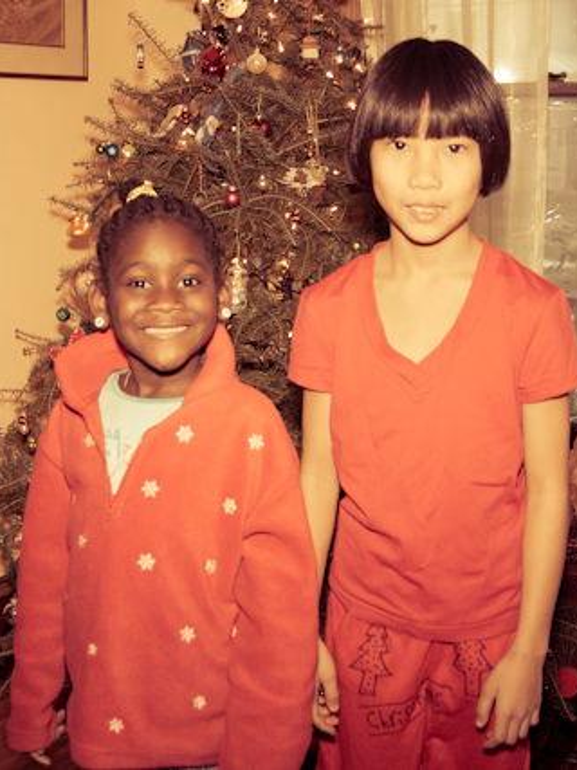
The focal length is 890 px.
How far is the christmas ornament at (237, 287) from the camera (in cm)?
184.0
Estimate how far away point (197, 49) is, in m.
1.962
